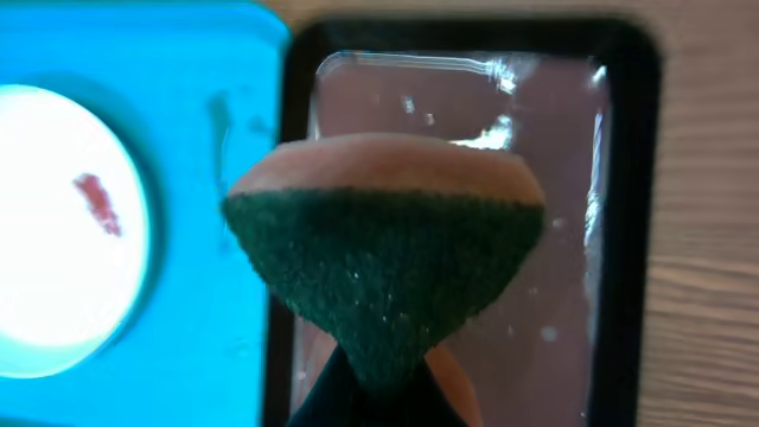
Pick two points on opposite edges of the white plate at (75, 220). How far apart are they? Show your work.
Physical size: about 17.1 cm
Edge pixels: (75, 103), (75, 363)
Apparent size = 363 - 103 = 260 px
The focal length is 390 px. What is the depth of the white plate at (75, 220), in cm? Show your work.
Distance = focal length * physical size / apparent size = 390 * 17.1 / 260 = 25.7 cm
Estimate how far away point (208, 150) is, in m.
0.248
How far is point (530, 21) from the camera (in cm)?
19.2
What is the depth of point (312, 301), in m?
0.068
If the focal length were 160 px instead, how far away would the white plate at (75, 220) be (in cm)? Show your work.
Distance = focal length * physical size / apparent size = 160 * 17.1 / 260 = 10.5 cm
